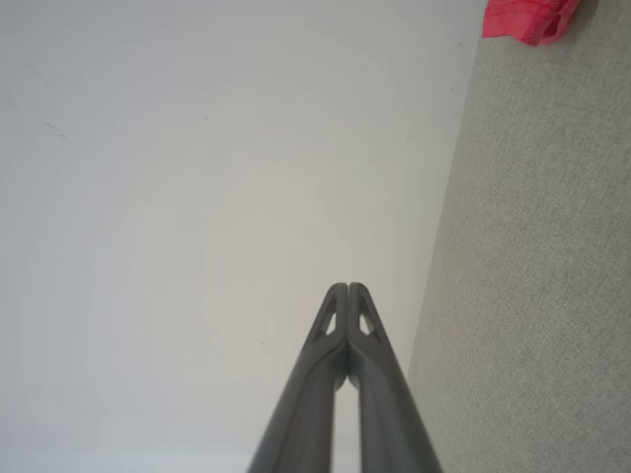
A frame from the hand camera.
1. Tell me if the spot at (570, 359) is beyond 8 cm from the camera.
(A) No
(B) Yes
(B) Yes
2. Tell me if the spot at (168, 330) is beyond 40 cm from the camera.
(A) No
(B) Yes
(B) Yes
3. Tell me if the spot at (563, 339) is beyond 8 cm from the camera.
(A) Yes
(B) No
(A) Yes
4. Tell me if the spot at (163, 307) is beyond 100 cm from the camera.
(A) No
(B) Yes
(A) No
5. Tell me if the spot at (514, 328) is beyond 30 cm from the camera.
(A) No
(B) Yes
(A) No
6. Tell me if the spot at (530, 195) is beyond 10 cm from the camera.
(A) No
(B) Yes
(B) Yes
